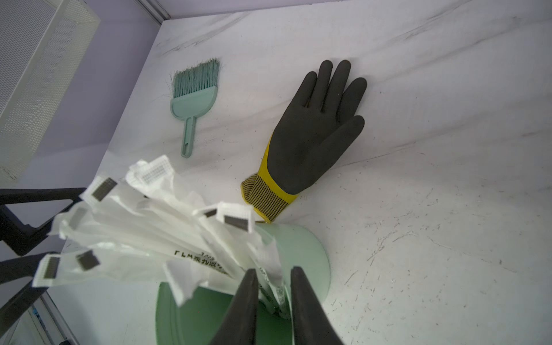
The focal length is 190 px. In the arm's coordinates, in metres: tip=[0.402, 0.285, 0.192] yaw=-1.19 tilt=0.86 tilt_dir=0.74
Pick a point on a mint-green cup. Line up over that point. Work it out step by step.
Mint-green cup: pixel (187, 325)
Spot straight below the gripper: (277, 277)
Offset right in the picture ≈ -0.084 m
Offset up in the picture ≈ -0.041 m
Picture right, in the arm's axes = (cos(yaw), sin(yaw)) = (cos(-1.19), sin(-1.19)) = (0.372, -0.928)
Picture up, in the arm's axes = (-sin(yaw), cos(yaw)) = (0.928, 0.372)
Move = offset right × picture right + offset up × picture up = -0.084 × (0.372, -0.928) + (-0.041) × (0.928, 0.372) = (-0.069, 0.063) m
Goal = tip + move = (0.402, 0.285) + (-0.069, 0.063) = (0.333, 0.348) m
Distance to move = √((-0.069)² + 0.063²) = 0.093 m
Lined up to begin with (within 0.02 m)? 0.093 ≥ 0.02, so no
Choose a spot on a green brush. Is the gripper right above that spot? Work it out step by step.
Green brush: pixel (194, 82)
Spot straight below the gripper: (277, 277)
Offset right in the picture ≈ -0.243 m
Offset up in the picture ≈ 0.308 m
Picture right, in the arm's axes = (cos(yaw), sin(yaw)) = (cos(-1.19), sin(-1.19)) = (0.372, -0.928)
Picture up, in the arm's axes = (-sin(yaw), cos(yaw)) = (0.928, 0.372)
Move = offset right × picture right + offset up × picture up = -0.243 × (0.372, -0.928) + 0.308 × (0.928, 0.372) = (0.195, 0.340) m
Goal = tip + move = (0.402, 0.285) + (0.195, 0.340) = (0.597, 0.625) m
Distance to move = √(0.195² + 0.340²) = 0.392 m
Lined up (within 0.02 m)? 0.392 ≥ 0.02, so no
